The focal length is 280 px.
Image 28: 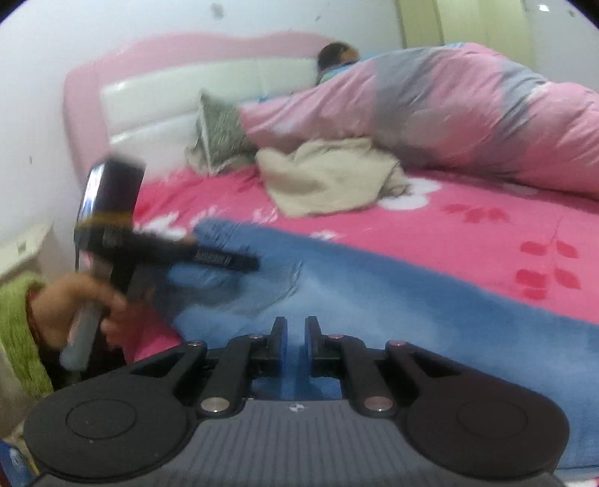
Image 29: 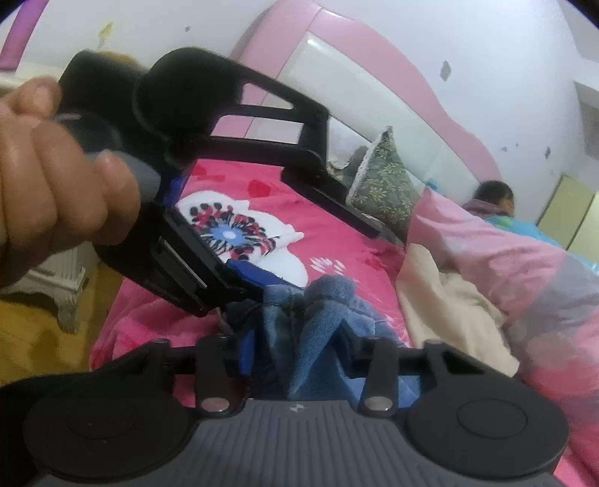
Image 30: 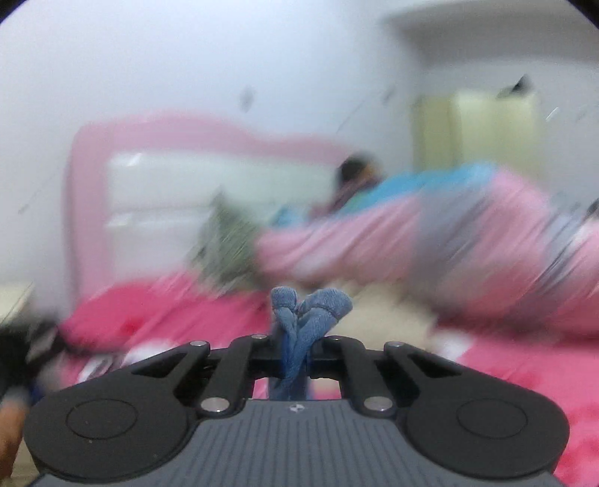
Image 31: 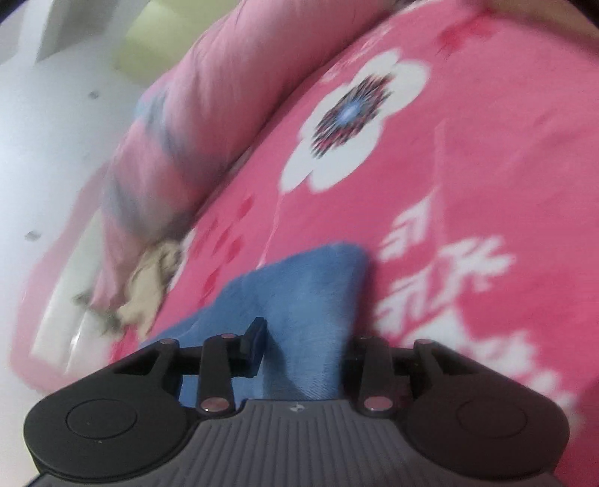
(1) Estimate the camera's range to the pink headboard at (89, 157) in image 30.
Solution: About 607 millimeters
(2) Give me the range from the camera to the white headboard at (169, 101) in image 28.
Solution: About 778 millimeters
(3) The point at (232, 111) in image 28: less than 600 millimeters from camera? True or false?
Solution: False
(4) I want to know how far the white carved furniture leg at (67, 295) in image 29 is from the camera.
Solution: About 450 millimeters
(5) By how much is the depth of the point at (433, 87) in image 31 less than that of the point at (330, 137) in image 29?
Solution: 530 millimeters
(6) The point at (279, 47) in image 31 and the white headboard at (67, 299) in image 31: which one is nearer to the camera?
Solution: The point at (279, 47) in image 31
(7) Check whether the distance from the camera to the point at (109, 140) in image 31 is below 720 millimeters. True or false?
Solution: False
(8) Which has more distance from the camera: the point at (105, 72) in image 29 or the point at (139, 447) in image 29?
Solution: The point at (105, 72) in image 29
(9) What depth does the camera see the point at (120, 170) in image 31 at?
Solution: About 590 millimeters
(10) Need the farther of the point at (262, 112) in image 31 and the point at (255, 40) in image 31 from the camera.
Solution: The point at (262, 112) in image 31
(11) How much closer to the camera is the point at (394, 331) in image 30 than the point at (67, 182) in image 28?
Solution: 269 millimeters
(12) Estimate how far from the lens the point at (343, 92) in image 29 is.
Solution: About 695 millimeters
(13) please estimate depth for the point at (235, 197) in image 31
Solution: About 535 millimeters
